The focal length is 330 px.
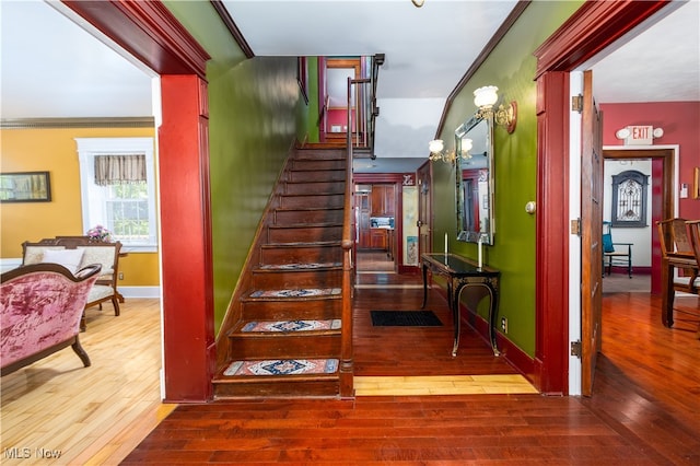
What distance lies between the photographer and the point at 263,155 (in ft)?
10.9

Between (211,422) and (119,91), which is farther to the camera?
(119,91)

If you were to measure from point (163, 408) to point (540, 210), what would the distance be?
2.64 meters

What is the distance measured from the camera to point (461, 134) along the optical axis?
141 inches

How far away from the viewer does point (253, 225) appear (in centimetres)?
302

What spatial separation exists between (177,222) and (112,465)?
4.08 feet

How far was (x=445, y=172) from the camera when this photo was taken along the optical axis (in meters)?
4.45

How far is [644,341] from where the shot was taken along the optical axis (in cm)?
297

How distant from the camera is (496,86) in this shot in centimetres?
253

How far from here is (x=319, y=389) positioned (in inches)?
82.3

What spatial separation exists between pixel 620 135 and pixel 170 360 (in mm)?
5918

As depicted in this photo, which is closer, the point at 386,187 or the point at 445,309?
the point at 445,309

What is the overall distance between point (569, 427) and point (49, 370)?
145 inches

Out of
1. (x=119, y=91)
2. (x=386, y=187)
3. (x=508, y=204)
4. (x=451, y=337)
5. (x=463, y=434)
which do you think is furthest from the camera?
(x=386, y=187)

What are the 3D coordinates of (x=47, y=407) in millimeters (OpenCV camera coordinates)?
(-1928, 1112, 2082)

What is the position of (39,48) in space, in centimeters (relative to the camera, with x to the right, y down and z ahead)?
(-272, -162, 286)

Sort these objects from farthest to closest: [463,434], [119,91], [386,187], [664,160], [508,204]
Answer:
[386,187] → [664,160] → [119,91] → [508,204] → [463,434]

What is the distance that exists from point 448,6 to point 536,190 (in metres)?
1.35

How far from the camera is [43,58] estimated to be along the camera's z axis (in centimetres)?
306

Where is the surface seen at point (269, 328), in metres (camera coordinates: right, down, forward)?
(-0.60, 0.71, 2.43)

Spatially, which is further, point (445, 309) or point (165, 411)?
point (445, 309)

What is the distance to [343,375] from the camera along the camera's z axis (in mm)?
2059

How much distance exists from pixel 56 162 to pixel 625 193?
33.9 ft
